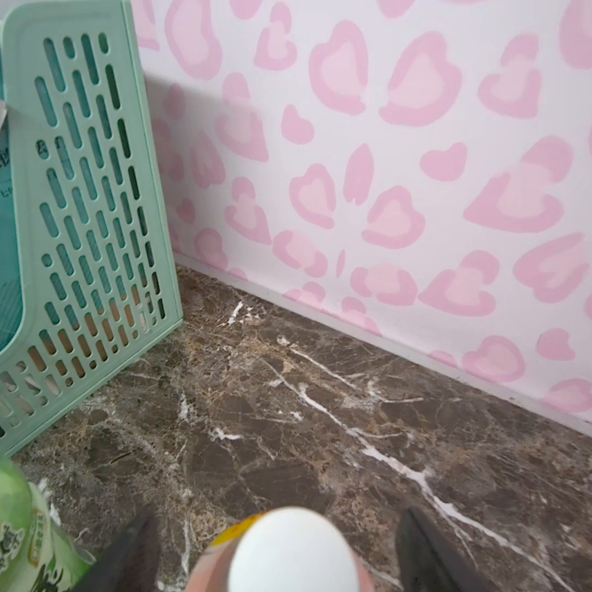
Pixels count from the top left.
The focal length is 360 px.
How far must the arm move sideways so the gripper is aligned with the white cap at 292,574? Tell me briefly.

Measured left/right from the fingertips, the white cap at 292,574 sits 0.3cm to the right.

